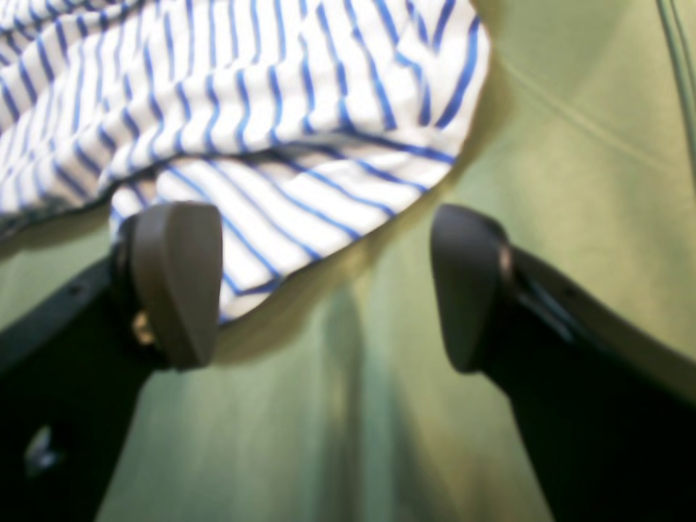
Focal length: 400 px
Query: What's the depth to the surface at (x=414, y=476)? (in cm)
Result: Roughly 15.2 cm from the viewpoint.
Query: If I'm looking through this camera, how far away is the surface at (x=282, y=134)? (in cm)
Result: The depth is 21.1 cm.
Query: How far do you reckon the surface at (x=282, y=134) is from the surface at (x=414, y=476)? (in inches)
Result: Just about 6.8 in.
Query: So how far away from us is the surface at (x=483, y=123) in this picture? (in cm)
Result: About 19.8 cm.
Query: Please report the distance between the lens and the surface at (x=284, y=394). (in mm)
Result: The surface at (x=284, y=394) sits about 177 mm away.
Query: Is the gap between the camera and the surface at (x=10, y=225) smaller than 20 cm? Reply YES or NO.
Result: NO.
